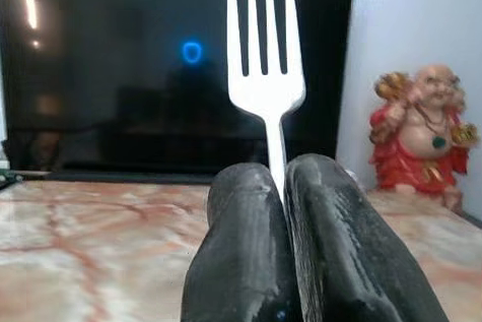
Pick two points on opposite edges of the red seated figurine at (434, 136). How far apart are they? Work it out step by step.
Actual size: about 31.1 cm
Opposite edges: (370, 127), (476, 143)
Apparent size = sqrt((476 - 370)^2 + (143 - 127)^2) = 107 px
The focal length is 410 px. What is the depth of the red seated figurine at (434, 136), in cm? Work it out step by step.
Depth = focal length * actual size / apparent size = 410 * 31.1 / 107 = 119.2 cm
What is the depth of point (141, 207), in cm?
73.9
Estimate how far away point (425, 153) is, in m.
1.22
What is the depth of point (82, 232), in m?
0.61
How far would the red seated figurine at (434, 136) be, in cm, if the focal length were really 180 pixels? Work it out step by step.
Depth = focal length * actual size / apparent size = 180 * 31.1 / 107 = 52.3 cm
